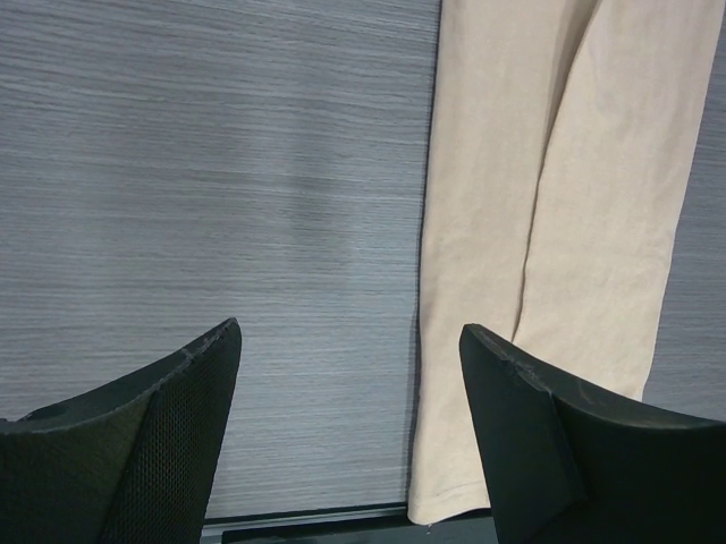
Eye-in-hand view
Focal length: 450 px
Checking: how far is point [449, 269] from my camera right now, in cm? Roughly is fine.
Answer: 30
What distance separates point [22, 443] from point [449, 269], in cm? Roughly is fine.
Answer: 27
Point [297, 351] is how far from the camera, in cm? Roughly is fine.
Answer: 29
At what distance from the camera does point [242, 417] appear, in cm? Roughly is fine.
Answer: 29
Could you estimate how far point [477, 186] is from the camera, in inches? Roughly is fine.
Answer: 12
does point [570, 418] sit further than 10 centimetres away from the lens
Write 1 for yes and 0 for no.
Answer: 0
